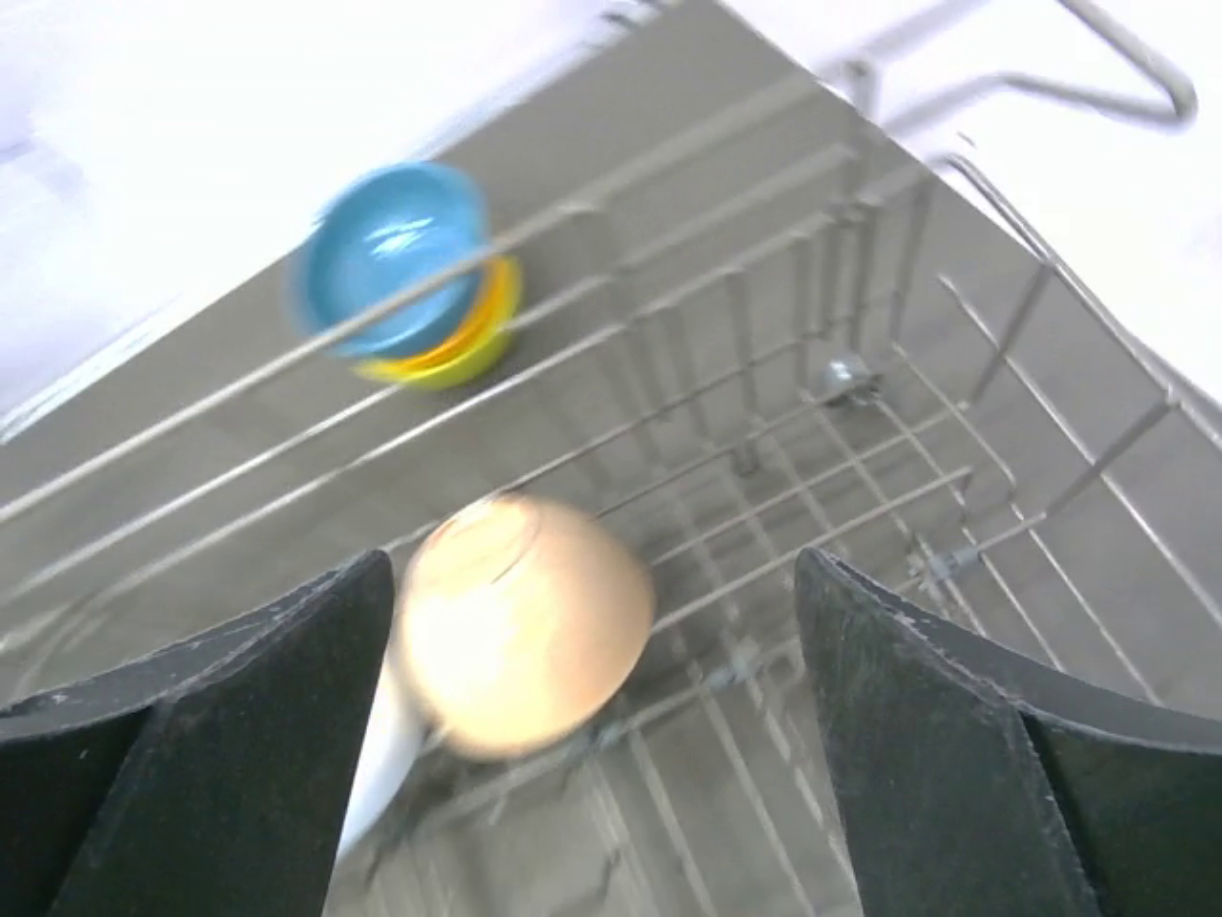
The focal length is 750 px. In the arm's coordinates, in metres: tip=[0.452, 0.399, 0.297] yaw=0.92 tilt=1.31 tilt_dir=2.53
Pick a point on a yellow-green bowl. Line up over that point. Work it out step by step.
Yellow-green bowl: pixel (489, 344)
Going straight down, the gripper lands at: (677, 714)
Gap right in the image ≈ -0.100 m
Gap up in the image ≈ 0.205 m
Image right, in the arm's axes = (cos(yaw), sin(yaw)) = (cos(0.92), sin(0.92)) = (0.606, 0.796)
Image up, in the arm's axes = (-sin(yaw), cos(yaw)) = (-0.796, 0.606)
Move = gap right * image right + gap up * image up = -0.100 * (0.606, 0.796) + 0.205 * (-0.796, 0.606) = (-0.224, 0.045) m
Target = tip + move = (0.452, 0.399) + (-0.224, 0.045) = (0.228, 0.444) m
Distance to move = sqrt((-0.224)^2 + 0.045^2) = 0.228 m
Lined up to begin with (within 0.02 m)? 0.228 >= 0.02, so no
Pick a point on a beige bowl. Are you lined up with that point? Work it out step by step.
Beige bowl: pixel (524, 602)
Going straight down, the gripper lands at: (677, 714)
Gap right in the image ≈ -0.052 m
Gap up in the image ≈ 0.031 m
Image right, in the arm's axes = (cos(yaw), sin(yaw)) = (cos(0.92), sin(0.92)) = (0.606, 0.796)
Image up, in the arm's axes = (-sin(yaw), cos(yaw)) = (-0.796, 0.606)
Move = gap right * image right + gap up * image up = -0.052 * (0.606, 0.796) + 0.031 * (-0.796, 0.606) = (-0.056, -0.023) m
Target = tip + move = (0.452, 0.399) + (-0.056, -0.023) = (0.396, 0.376) m
Distance to move = sqrt((-0.056)^2 + (-0.023)^2) = 0.061 m
Lined up (within 0.02 m)? 0.061 >= 0.02, so no
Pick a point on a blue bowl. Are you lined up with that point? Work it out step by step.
Blue bowl: pixel (409, 220)
Going straight down, the gripper lands at: (677, 714)
Gap right in the image ≈ -0.141 m
Gap up in the image ≈ 0.270 m
Image right, in the arm's axes = (cos(yaw), sin(yaw)) = (cos(0.92), sin(0.92)) = (0.606, 0.796)
Image up, in the arm's axes = (-sin(yaw), cos(yaw)) = (-0.796, 0.606)
Move = gap right * image right + gap up * image up = -0.141 * (0.606, 0.796) + 0.270 * (-0.796, 0.606) = (-0.300, 0.051) m
Target = tip + move = (0.452, 0.399) + (-0.300, 0.051) = (0.152, 0.450) m
Distance to move = sqrt((-0.300)^2 + 0.051^2) = 0.304 m
Lined up (within 0.02 m)? 0.304 >= 0.02, so no
